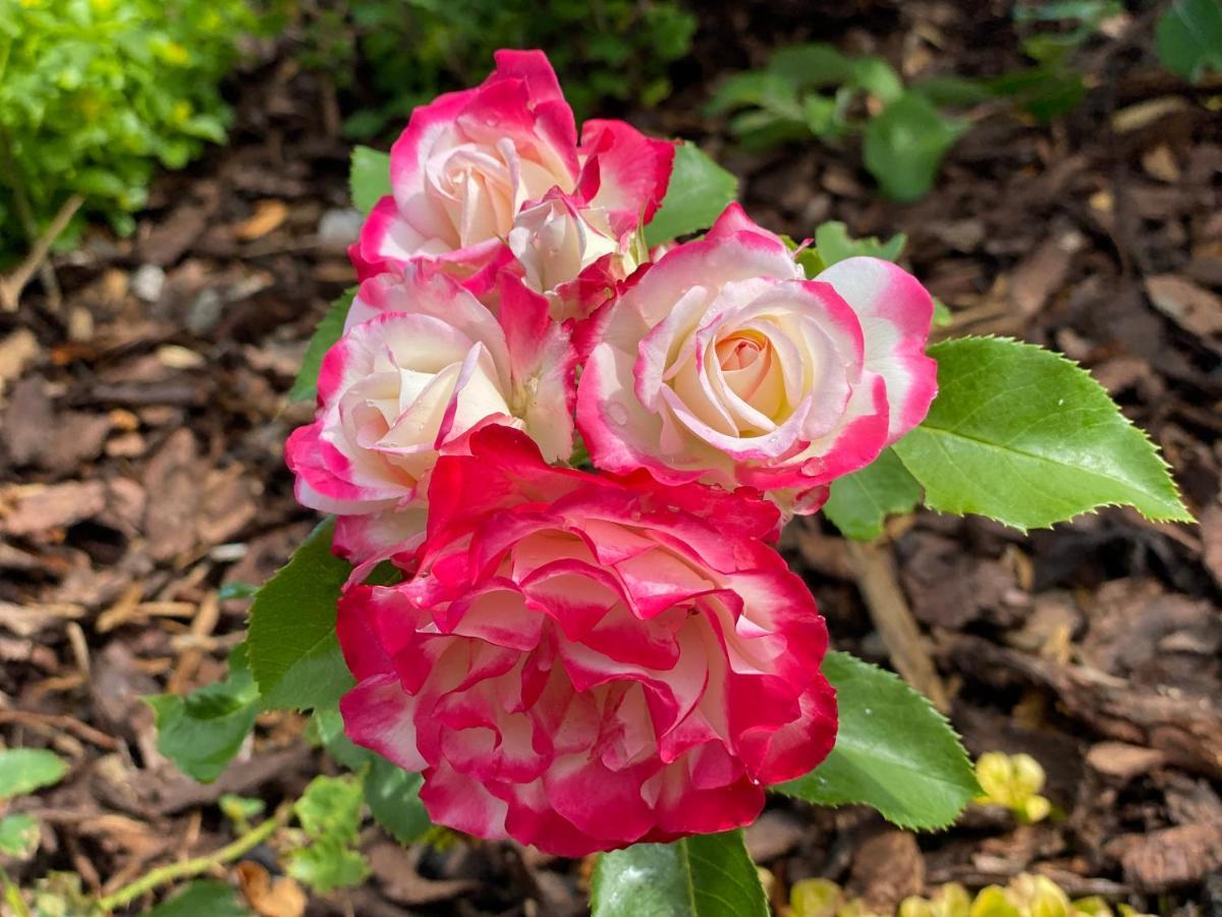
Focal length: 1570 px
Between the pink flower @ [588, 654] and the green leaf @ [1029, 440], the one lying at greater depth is the green leaf.
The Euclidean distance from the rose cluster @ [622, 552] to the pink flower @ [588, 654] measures 19 millimetres.
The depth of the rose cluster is 247 millimetres.
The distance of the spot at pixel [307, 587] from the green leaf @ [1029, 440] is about 142 millimetres.
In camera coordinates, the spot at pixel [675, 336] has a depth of 255 millimetres.
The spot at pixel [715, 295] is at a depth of 259 millimetres.
